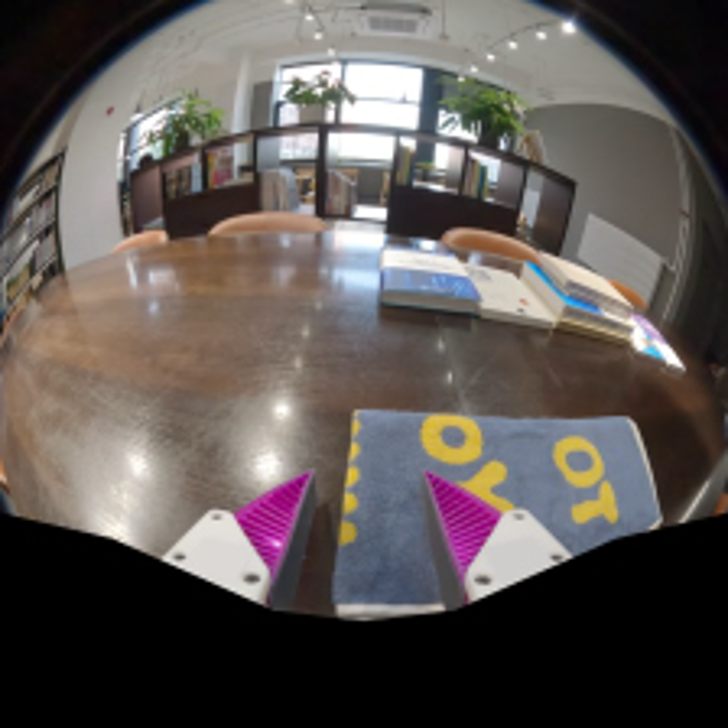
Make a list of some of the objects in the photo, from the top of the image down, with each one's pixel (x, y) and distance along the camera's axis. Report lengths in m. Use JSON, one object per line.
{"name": "brown leather chair", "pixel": [255, 222], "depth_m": 0.743}
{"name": "brown leather chair", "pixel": [459, 238], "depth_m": 0.757}
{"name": "brown leather chair", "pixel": [147, 238], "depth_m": 0.748}
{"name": "blue and white book", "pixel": [407, 277], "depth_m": 0.434}
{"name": "open white book", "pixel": [505, 297], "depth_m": 0.447}
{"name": "stacked book", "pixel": [580, 300], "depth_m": 0.421}
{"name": "blue and white book", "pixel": [573, 313], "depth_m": 0.406}
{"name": "blue and yellow towel", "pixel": [589, 482], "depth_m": 0.181}

